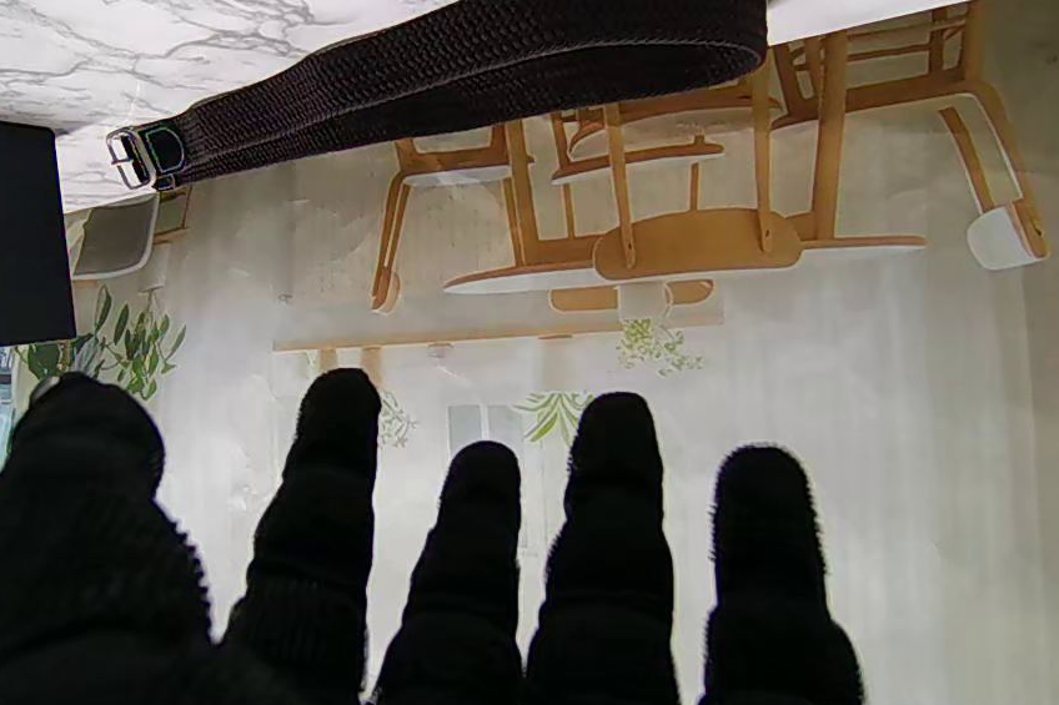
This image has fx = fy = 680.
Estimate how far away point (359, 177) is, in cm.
78.1
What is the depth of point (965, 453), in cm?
55.1
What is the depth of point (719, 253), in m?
0.625
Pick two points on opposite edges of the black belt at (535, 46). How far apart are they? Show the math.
Physical size ~ 35.3 cm
Edges: (173, 116), (764, 2)
Size in pixels = sqrt((764 - 173)**2 + (116 - 2)**2) = 602 px
